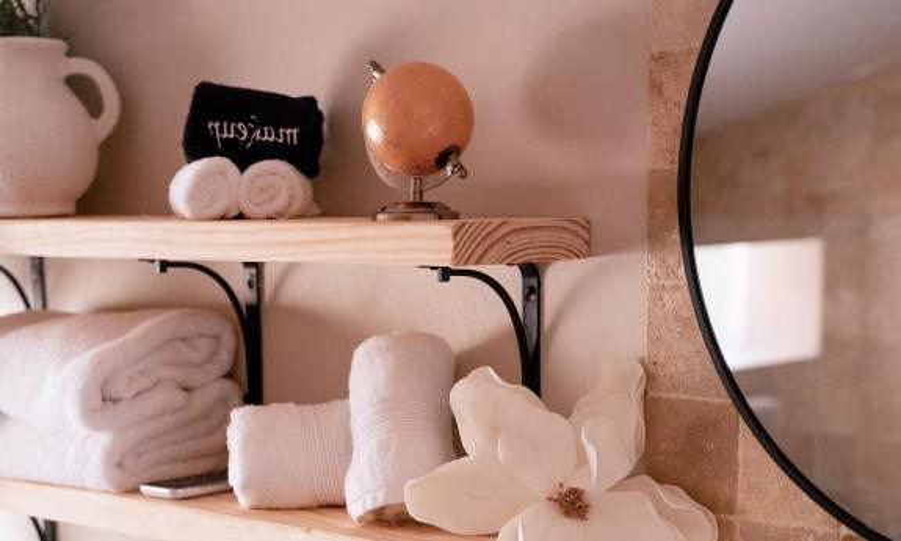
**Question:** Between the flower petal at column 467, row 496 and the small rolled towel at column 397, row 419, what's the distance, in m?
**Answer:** Around 0.119 m.

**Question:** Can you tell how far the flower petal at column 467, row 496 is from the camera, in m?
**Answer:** Around 1.590 m.

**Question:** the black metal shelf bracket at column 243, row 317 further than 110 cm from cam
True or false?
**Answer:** true

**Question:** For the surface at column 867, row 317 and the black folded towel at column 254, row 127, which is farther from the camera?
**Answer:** I'd go with the black folded towel at column 254, row 127.

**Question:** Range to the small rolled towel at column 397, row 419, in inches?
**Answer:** Estimated at 65.7 in.

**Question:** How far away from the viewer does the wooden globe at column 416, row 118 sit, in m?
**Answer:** Roughly 1.605 m from the viewpoint.

